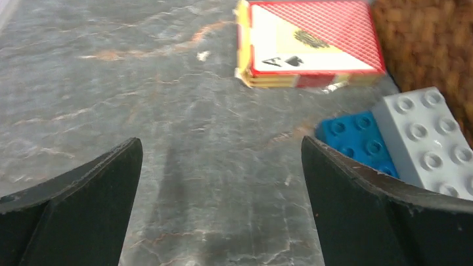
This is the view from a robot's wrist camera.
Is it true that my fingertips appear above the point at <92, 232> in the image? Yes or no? Yes
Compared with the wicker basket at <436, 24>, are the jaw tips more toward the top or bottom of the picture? Bottom
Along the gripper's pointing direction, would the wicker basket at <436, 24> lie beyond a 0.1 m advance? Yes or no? No
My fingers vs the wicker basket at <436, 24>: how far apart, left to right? 0.120 m right
